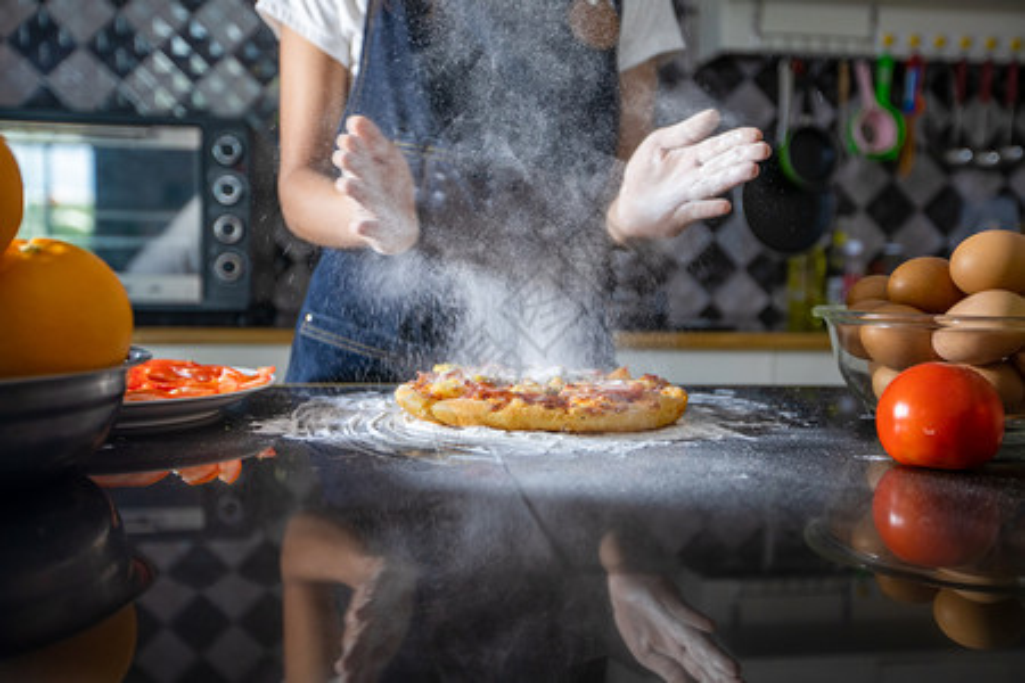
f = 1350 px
Q: What is the real-world size of the unbaked pizza at its longest? Report lengths in cm.
A: Probably 21 centimeters.
Q: Give your best guess for how wide the red tomato seen at (939, 417) is. Report lengths in cm.
A: Probably around 8 centimeters.
Q: depth of the red tomato seen at (939, 417)
Report lengths in cm.
A: Roughly 81 centimeters.
